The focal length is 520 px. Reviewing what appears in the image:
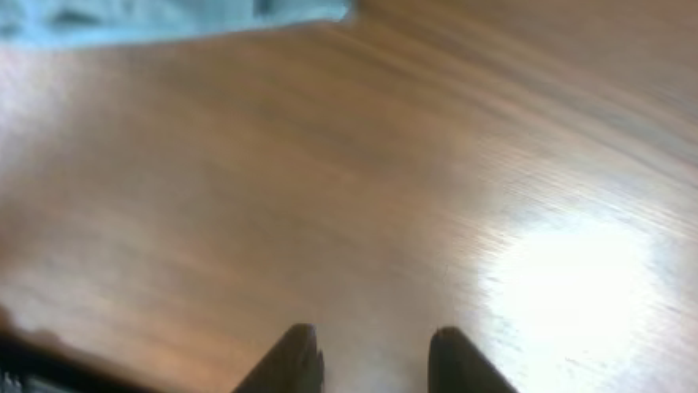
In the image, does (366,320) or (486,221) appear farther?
(366,320)

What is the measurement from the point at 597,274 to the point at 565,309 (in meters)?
0.030

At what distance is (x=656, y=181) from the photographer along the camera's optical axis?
24.1 cm

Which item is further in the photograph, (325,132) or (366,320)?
(366,320)

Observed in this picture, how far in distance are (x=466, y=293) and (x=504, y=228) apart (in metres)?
0.050

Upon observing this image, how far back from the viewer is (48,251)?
35.8 cm

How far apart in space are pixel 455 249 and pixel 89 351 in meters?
0.296

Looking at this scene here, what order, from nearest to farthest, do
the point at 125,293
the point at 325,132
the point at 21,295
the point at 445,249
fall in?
the point at 325,132, the point at 445,249, the point at 125,293, the point at 21,295

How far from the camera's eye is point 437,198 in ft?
0.894

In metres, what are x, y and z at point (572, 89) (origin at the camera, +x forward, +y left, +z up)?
(0.228, -0.102, 0.049)

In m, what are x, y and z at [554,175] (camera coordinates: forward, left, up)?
(0.251, -0.103, 0.011)

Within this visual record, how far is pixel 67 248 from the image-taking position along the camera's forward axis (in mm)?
353

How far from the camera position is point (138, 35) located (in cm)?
26.2

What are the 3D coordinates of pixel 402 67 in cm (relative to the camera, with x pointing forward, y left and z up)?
(24.0, -2.6, 6.1)

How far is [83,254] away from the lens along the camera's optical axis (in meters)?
0.353

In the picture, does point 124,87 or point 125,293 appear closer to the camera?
point 124,87

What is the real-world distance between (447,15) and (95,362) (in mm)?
368

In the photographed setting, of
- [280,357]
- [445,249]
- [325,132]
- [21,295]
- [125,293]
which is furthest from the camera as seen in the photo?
[21,295]

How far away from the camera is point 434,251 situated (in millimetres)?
290

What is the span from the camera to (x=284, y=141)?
0.902ft

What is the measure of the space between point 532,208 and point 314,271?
0.134m

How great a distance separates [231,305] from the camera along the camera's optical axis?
348 millimetres

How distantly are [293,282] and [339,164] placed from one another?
9.2 cm
